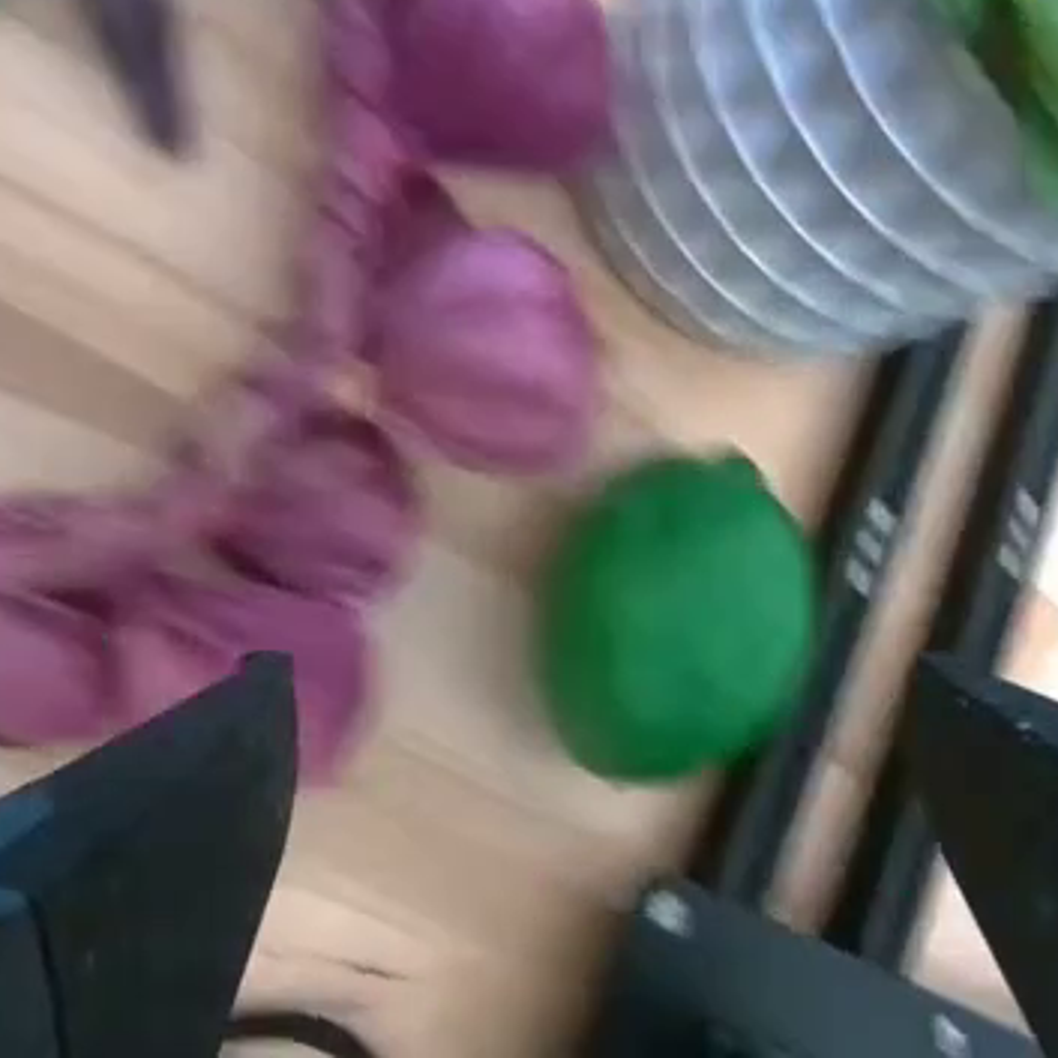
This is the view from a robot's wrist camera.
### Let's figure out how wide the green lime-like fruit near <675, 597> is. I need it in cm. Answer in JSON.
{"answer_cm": 7}

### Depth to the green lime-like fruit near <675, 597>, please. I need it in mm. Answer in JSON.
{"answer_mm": 220}

